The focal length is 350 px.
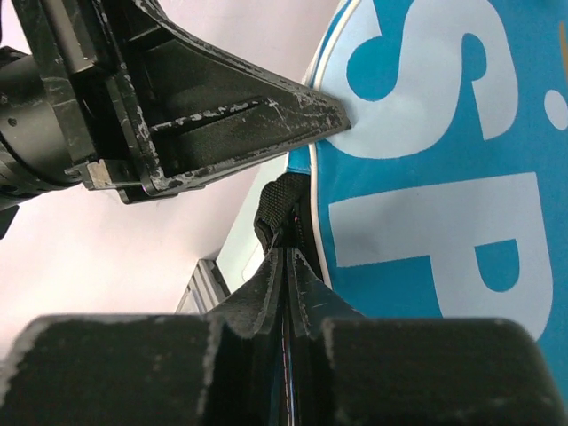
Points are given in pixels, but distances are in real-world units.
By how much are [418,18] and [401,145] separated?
5.8 centimetres

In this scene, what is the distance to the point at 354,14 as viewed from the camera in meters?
0.150

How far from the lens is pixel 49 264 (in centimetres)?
59.7

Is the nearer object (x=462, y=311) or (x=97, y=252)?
(x=462, y=311)

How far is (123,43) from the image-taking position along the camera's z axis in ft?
0.445

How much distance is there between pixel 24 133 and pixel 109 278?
1.954 feet

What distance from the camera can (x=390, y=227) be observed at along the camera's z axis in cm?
14.4

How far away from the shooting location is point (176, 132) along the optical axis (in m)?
0.144

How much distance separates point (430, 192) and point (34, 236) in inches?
24.66

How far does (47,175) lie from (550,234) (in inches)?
8.87

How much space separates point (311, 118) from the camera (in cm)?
14.1

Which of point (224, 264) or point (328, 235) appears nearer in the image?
point (328, 235)

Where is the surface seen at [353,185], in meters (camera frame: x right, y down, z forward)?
(0.028, -0.010, 0.144)

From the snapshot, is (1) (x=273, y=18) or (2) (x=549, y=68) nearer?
(2) (x=549, y=68)

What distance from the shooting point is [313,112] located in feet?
0.463

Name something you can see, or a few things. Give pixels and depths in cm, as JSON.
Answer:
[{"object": "black strap", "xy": [282, 209], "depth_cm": 15.1}]

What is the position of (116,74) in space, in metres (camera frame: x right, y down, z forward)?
(-0.064, -0.052, 0.132)

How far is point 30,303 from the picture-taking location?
62.1cm
